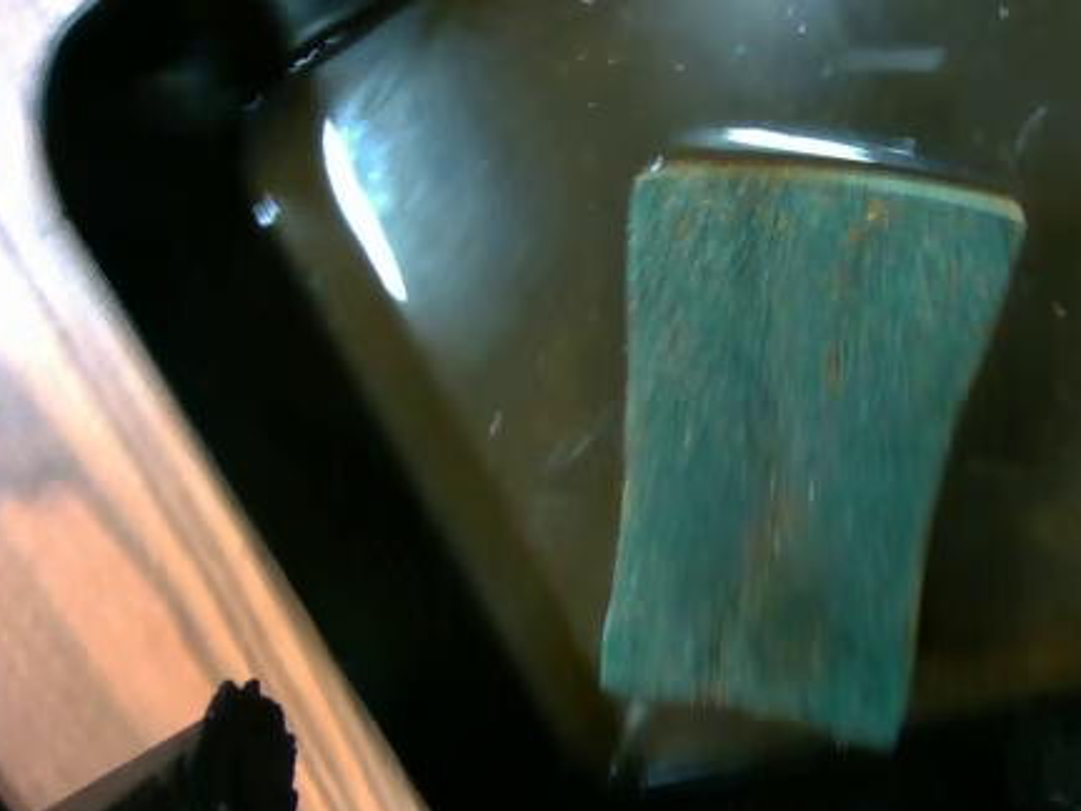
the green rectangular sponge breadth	54 millimetres.
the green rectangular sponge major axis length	106 millimetres.
